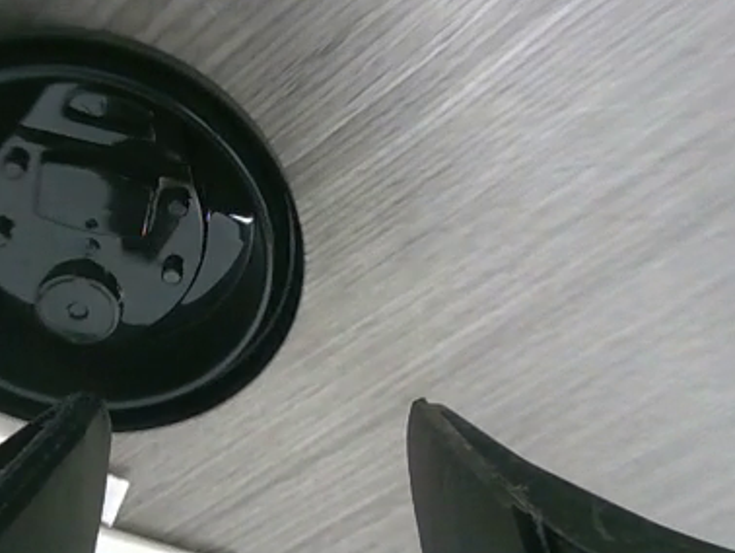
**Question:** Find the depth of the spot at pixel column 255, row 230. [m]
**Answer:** 0.151 metres.

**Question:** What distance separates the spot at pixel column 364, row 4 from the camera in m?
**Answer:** 0.151 metres.

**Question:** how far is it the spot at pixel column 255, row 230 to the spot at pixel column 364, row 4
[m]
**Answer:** About 0.048 metres apart.

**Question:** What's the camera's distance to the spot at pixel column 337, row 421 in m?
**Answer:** That's 0.202 metres.

